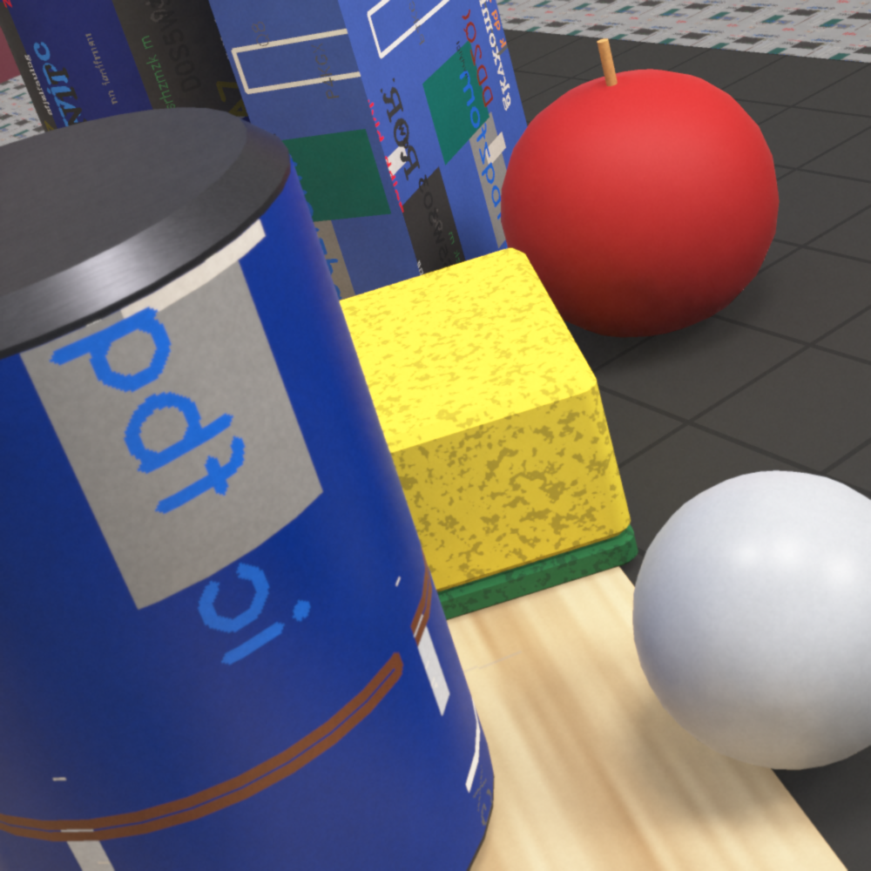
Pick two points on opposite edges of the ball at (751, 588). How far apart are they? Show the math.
Real size ≈ 4.1 cm
Opposite edges: (751, 474), (751, 764)
Apparent size = 764 - 474 = 290 px
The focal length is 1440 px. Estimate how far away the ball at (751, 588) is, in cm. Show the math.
Depth = focal length * real size / apparent size = 1440 * 4.1 / 290 = 20.4 cm
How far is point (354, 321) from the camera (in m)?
0.30
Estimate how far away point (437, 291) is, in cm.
29.8
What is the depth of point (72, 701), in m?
0.17
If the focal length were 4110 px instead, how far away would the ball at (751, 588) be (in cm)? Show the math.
Depth = focal length * real size / apparent size = 4110 * 4.1 / 290 = 58.1 cm
